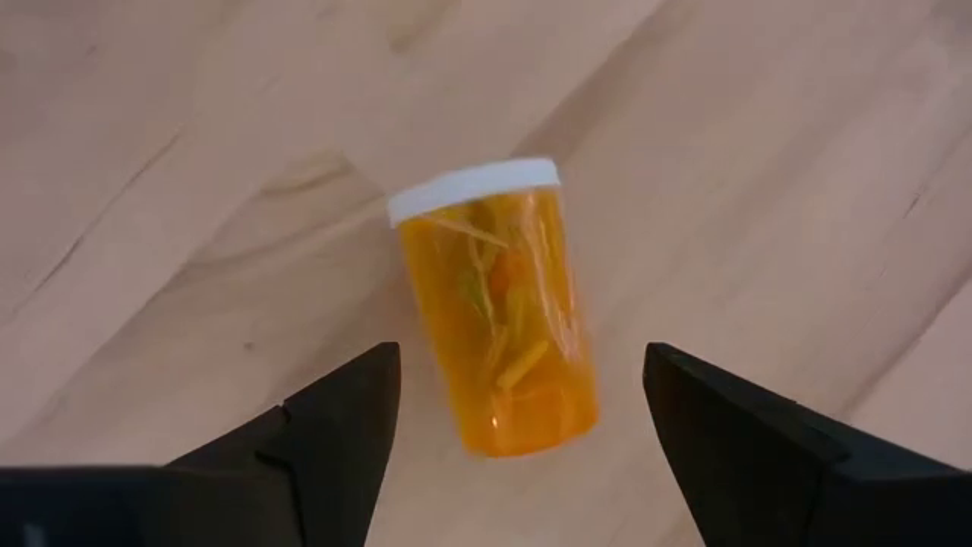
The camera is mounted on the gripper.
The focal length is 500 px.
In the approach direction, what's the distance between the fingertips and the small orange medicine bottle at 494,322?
8 mm

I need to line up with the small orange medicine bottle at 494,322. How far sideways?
left by 8 mm

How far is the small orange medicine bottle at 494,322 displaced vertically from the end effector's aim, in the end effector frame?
up by 5 mm

